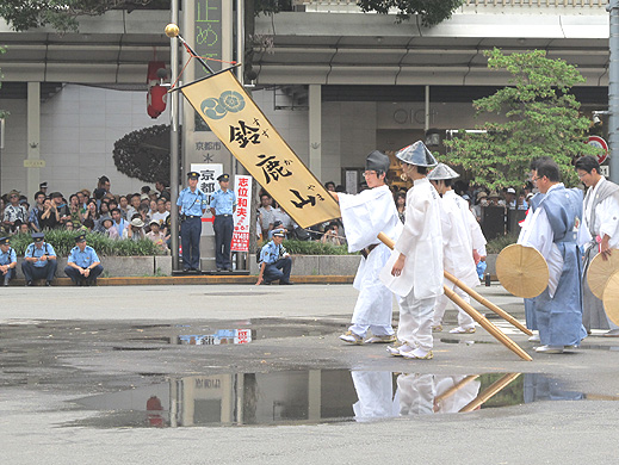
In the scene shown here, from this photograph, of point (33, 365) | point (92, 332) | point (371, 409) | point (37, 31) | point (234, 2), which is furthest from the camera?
point (37, 31)

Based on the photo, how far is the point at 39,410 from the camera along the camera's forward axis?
8.21 meters

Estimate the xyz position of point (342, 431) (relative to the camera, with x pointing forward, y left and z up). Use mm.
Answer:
(7491, -202, -1202)

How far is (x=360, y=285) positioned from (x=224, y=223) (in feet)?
42.1

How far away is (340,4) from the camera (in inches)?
1309

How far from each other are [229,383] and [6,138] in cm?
2608

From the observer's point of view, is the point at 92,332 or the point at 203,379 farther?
the point at 92,332

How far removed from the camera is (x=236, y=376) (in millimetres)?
9901

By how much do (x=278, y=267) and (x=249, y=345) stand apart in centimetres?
1230

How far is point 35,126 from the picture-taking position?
33623 mm

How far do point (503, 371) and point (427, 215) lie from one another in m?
1.75

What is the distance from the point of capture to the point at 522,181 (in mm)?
28339

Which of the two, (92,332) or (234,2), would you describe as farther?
(234,2)

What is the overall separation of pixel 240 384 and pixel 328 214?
3.97m

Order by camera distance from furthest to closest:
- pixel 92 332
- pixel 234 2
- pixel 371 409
pixel 234 2 > pixel 92 332 > pixel 371 409

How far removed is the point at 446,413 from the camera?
8221mm

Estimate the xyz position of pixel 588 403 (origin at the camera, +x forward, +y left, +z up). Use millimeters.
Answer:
(8626, -1945, -1193)

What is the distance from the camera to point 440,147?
34837 mm

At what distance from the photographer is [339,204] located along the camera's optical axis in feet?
41.1

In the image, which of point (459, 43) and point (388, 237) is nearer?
point (388, 237)

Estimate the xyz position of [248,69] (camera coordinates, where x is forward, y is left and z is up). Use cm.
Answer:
(2912, 143, 383)

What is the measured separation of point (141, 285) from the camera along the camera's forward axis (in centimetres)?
2432

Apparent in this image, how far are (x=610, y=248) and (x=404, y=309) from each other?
269 centimetres
